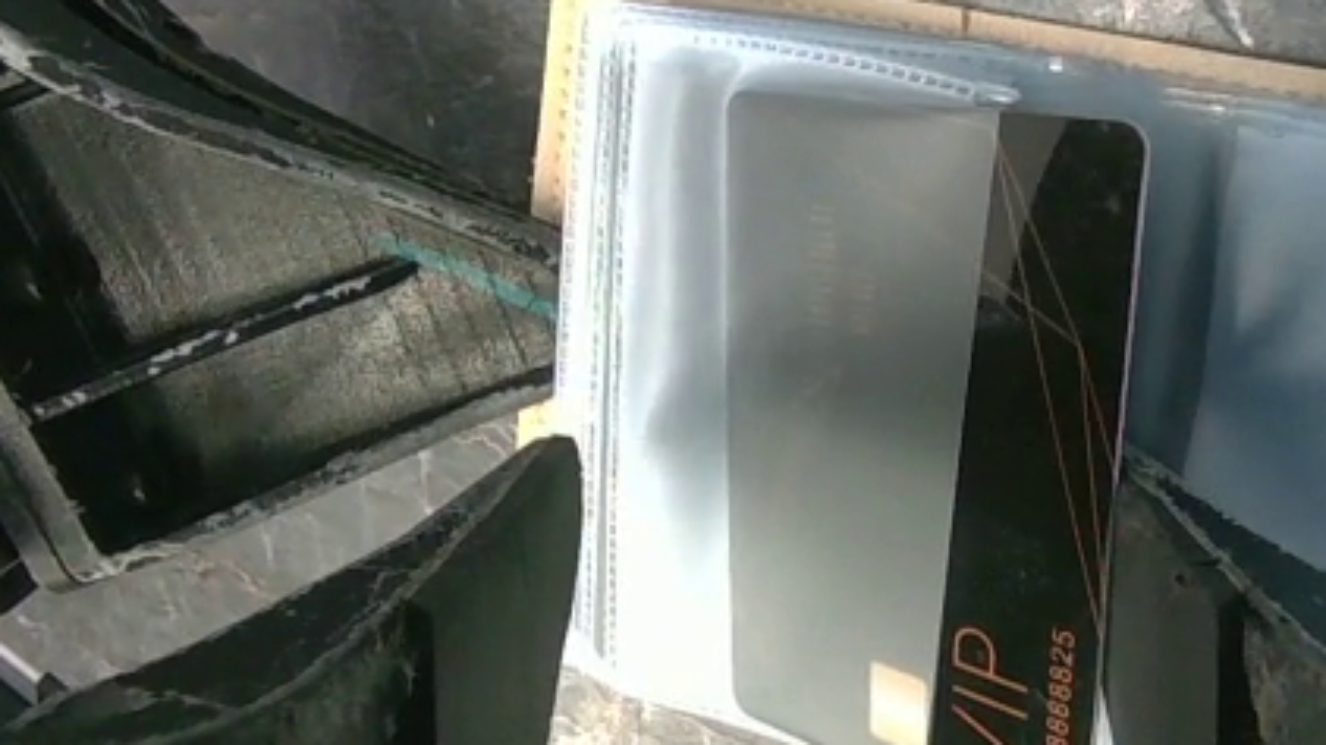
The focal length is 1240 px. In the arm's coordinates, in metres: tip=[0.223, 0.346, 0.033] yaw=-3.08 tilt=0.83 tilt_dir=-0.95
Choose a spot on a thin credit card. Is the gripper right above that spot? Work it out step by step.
Thin credit card: pixel (928, 259)
Going straight down, the gripper lands at: (825, 470)
Error right in the image: about 0.015 m
Error up in the image: about 0.027 m
Image right, in the arm's axes = (cos(yaw), sin(yaw)) = (cos(-3.08), sin(-3.08)) = (-0.998, -0.062)
Image up, in the arm's axes = (-sin(yaw), cos(yaw)) = (0.062, -0.998)
Move = error right * image right + error up * image up = 0.015 * (-0.998, -0.062) + 0.027 * (0.062, -0.998) = (-0.013, -0.028) m
New position = tip + move = (0.223, 0.346) + (-0.013, -0.028) = (0.210, 0.318) m
Distance to move = sqrt((-0.013)^2 + (-0.028)^2) = 0.031 m
Lined up (within 0.02 m)? 0.031 >= 0.02, so no
